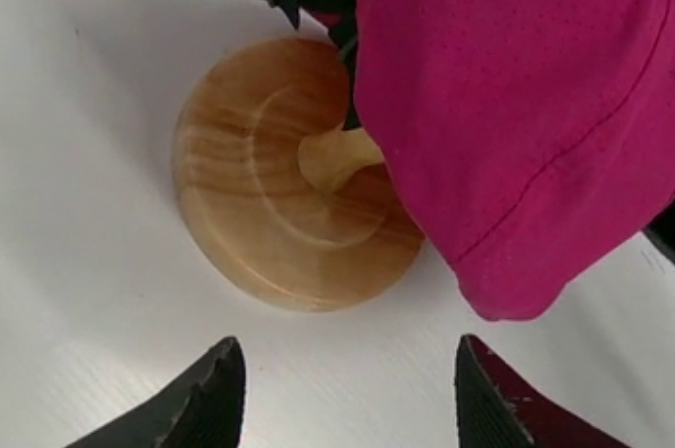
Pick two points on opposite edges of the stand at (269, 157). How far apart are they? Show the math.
True span ≈ 14.0 cm
Edges: (224, 58), (339, 308)
Span in pixels = √((339 - 224)² + (308 - 58)²) = 275 px
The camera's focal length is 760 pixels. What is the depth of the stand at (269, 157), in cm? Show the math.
Distance = focal length · true span / span in pixels = 760 · 14.0 / 275 = 38.7 cm
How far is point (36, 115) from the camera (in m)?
0.353
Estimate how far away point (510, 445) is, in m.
0.096
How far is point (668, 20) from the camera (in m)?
0.231
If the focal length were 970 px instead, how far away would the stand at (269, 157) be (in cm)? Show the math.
Distance = focal length · true span / span in pixels = 970 · 14.0 / 275 = 49.4 cm
